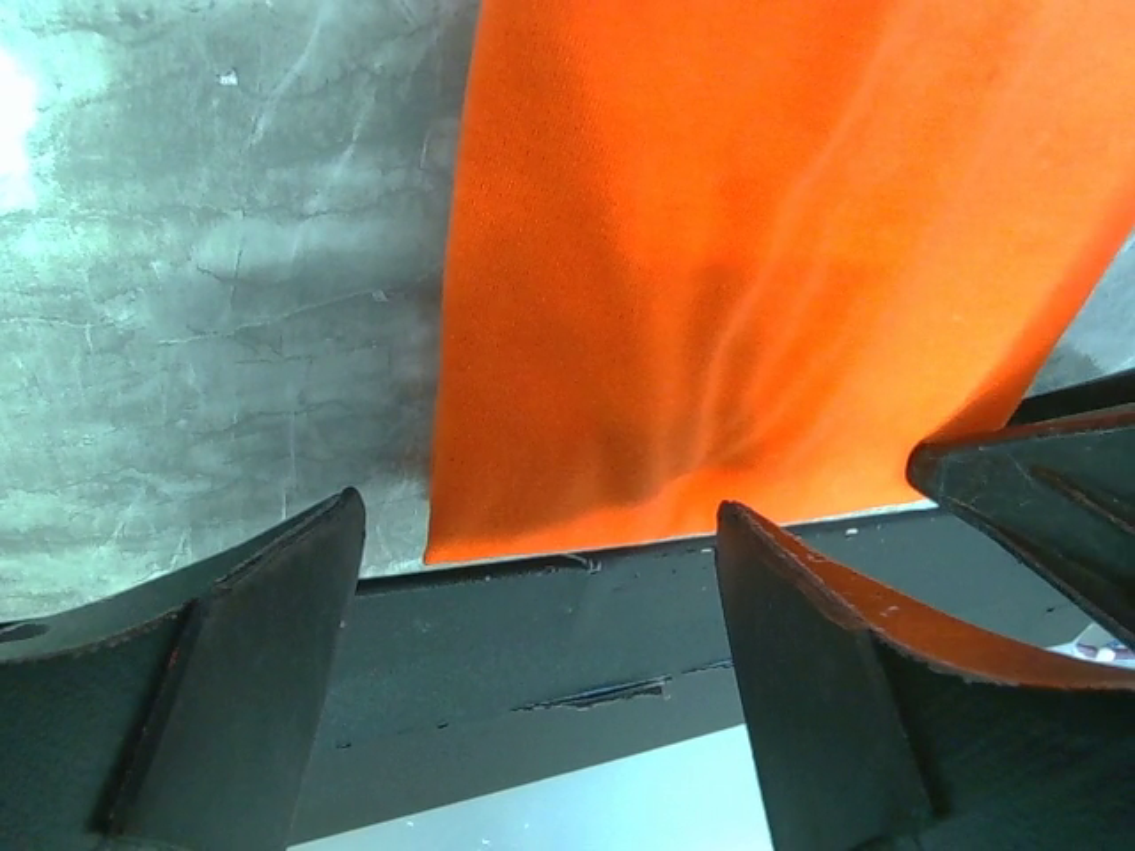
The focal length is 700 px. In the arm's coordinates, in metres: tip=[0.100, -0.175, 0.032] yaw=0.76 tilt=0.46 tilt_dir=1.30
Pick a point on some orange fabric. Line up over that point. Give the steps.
Orange fabric: at (774, 243)
Spot straight below the gripper: (520, 480)
Error right in the picture ≈ 0.058 m
Error up in the picture ≈ 0.047 m
Picture right, in the arm's axes = (cos(yaw), sin(yaw)) = (cos(0.76), sin(0.76)) = (0.725, 0.689)
Picture up, in the arm's axes = (-sin(yaw), cos(yaw)) = (-0.689, 0.725)
Move = error right · picture right + error up · picture up = 0.058 · (0.725, 0.689) + 0.047 · (-0.689, 0.725) = (0.010, 0.074) m
New position = tip + move = (0.100, -0.175) + (0.010, 0.074) = (0.110, -0.101) m
Length of the move = √(0.010² + 0.074²) = 0.075 m
Already lined up (within 0.02 m)? 0.075 ≥ 0.02, so no
